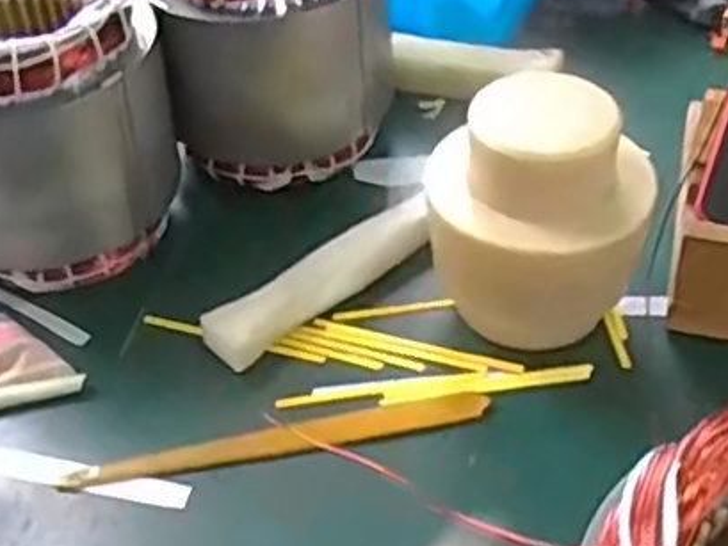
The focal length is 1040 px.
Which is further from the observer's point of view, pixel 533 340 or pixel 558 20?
pixel 558 20

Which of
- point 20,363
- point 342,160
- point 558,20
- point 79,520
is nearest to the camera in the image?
point 79,520

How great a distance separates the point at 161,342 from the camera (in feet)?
1.89

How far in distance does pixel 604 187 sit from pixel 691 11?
34.5 cm

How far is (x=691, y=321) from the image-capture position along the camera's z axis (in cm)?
55.5

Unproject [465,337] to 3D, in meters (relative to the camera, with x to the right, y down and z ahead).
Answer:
(0.056, 0.035, 0.582)

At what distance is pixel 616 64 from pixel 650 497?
563mm

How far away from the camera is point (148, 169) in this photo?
589 mm

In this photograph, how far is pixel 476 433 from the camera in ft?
1.70

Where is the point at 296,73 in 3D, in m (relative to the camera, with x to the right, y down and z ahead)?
(-0.041, -0.122, 0.634)

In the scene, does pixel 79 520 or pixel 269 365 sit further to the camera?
pixel 269 365

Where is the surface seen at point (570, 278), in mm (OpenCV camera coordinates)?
(102, 3, 519)

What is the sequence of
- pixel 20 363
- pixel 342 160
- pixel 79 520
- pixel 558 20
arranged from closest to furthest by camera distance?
pixel 79 520 < pixel 20 363 < pixel 342 160 < pixel 558 20

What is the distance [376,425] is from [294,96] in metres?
0.22

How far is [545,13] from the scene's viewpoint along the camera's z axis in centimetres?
79.2

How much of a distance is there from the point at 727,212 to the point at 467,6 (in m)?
0.26

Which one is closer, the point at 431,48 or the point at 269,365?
the point at 269,365

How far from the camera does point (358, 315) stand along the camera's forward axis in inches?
22.93

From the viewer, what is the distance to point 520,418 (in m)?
0.52

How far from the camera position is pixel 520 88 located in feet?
1.64

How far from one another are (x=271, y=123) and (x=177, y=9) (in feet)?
0.30

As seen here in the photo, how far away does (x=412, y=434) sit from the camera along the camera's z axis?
1.706ft
